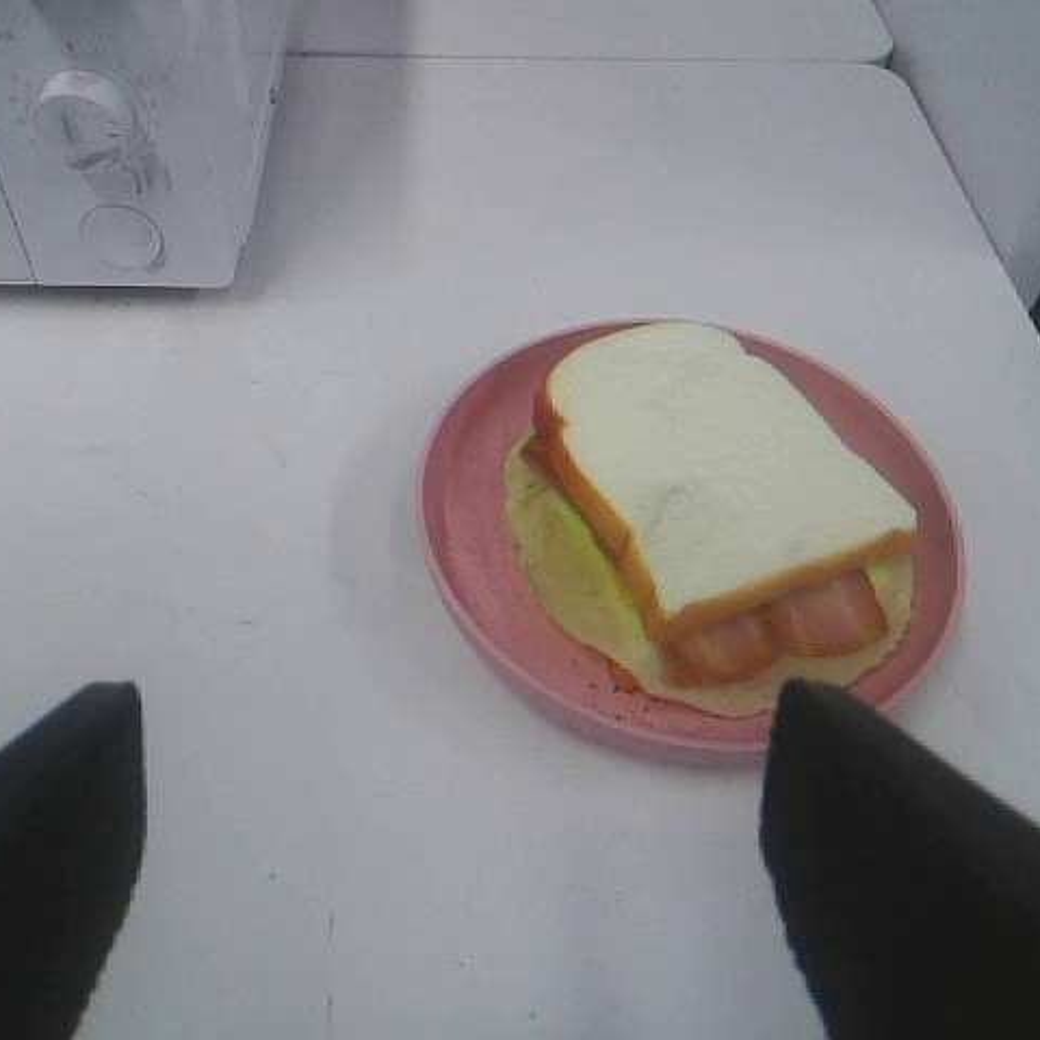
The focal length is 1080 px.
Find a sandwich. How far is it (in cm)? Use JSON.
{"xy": [703, 531], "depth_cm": 38.4}
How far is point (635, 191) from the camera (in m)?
0.599
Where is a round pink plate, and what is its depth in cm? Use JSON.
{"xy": [462, 492], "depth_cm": 44.6}
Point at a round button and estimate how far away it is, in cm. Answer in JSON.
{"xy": [124, 239], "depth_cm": 49.3}
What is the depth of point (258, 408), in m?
0.489
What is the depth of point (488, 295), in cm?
54.1
